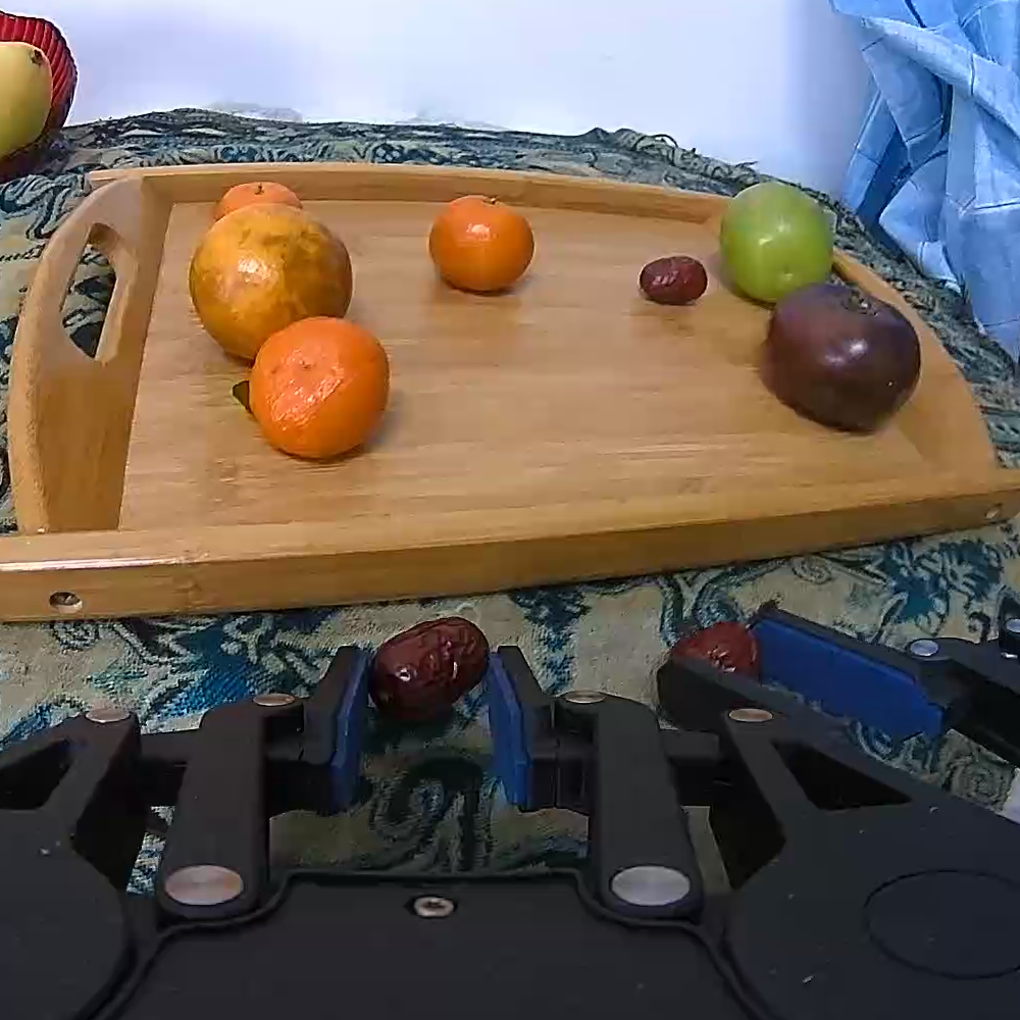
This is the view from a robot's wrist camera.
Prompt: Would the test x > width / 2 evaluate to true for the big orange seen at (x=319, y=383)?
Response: no

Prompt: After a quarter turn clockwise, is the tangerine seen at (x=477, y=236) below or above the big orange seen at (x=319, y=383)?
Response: below

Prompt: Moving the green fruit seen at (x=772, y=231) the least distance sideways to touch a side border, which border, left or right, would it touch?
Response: right

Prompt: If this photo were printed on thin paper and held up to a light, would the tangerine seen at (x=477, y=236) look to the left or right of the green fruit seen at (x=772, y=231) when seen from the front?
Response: left

